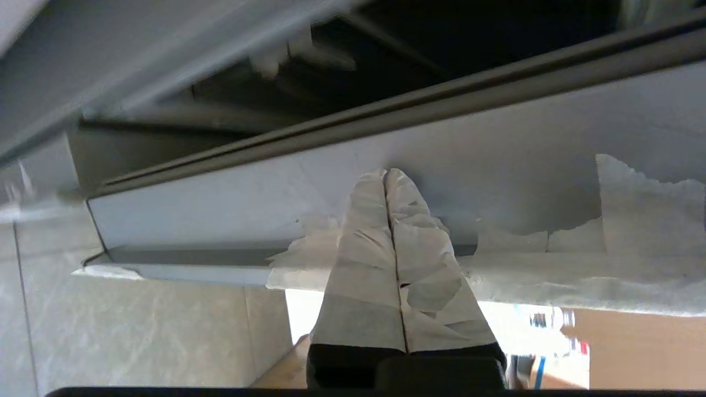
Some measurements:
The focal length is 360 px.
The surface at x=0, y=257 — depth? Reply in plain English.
From the look of it, the surface at x=0, y=257 is 57.0 cm from the camera.
